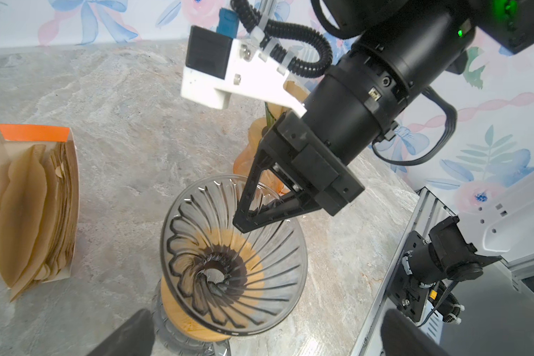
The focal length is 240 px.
Q: What two moves in the plane normal to the approach direction would put the TCP in line with the orange strip? Round it.
A: Left: 9 inches, up: 1 inch
Q: How much lateral travel brings the tool tip in line with the coffee filters? Round it.
A: Left: 9 inches
Q: Tell me whether the jaws would still fall short of the coffee filters once pushed 10 inches along their axis.
A: No
Q: Does the TCP fall short of the orange strip after 5 inches along its heading?
A: Yes
